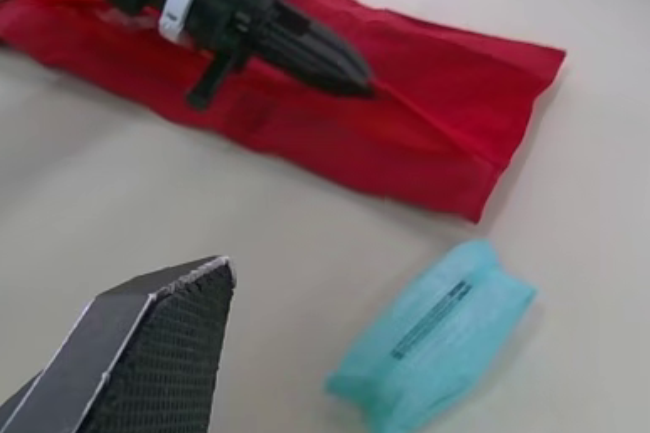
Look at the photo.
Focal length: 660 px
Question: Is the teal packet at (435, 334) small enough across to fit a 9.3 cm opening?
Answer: Yes.

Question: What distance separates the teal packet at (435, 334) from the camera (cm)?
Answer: Around 28 cm.

